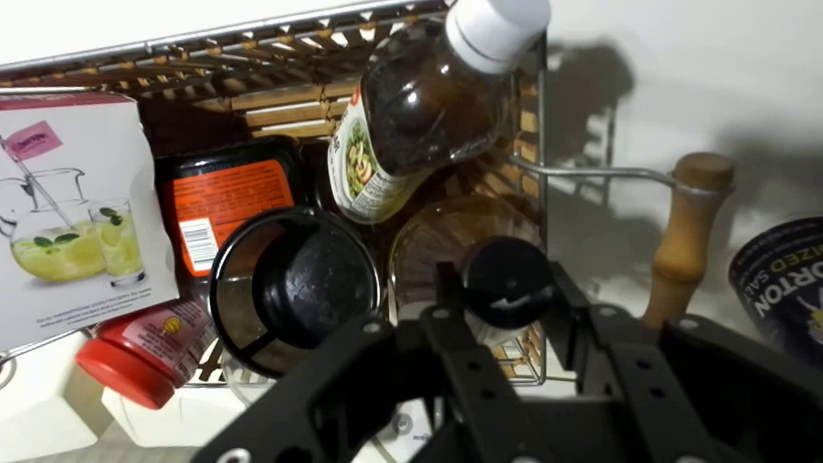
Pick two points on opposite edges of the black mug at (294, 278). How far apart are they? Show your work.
Physical span ~ 8.7 cm
Endpoints: (217, 330), (359, 236)
Span in pixels = sqrt((359 - 217)**2 + (330 - 236)**2) = 170 px
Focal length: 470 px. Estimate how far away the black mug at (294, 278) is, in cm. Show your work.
Depth = focal length * physical span / span in pixels = 470 * 8.7 / 170 = 24.1 cm
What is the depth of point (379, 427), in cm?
12.0
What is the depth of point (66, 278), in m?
0.250
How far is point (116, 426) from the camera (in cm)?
51.5
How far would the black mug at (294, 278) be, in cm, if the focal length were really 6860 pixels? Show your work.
Depth = focal length * physical span / span in pixels = 6860 * 8.7 / 170 = 351.1 cm
